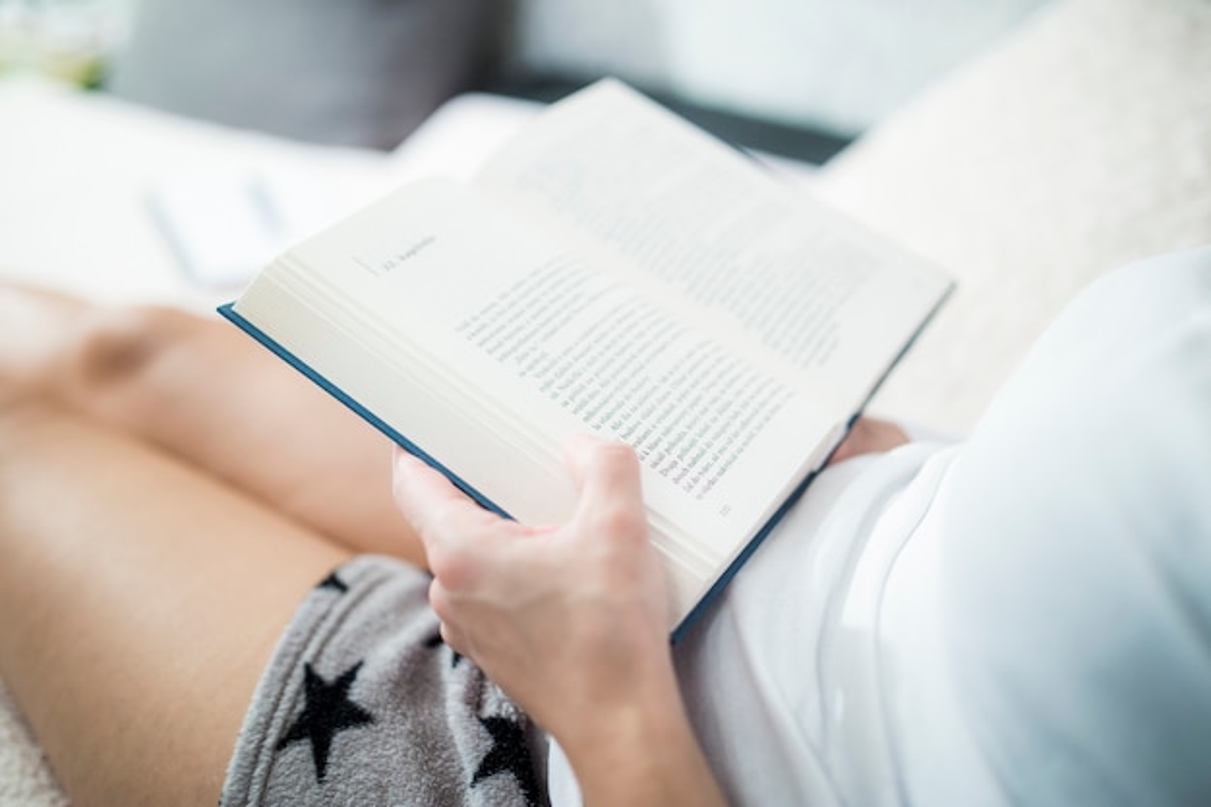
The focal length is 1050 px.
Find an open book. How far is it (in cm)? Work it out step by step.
Location: (606, 324)
Endpoints: (229, 306), (896, 353)
Apparent size = √((896 − 229)² + (353 − 306)²) = 669 px
Physical size ≈ 25.0 cm
Distance from the camera = focal length × physical size ÷ apparent size = 1050 × 25.0 ÷ 669 = 39.2 cm
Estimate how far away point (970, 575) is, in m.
0.307
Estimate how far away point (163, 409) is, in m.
0.528
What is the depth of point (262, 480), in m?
0.511
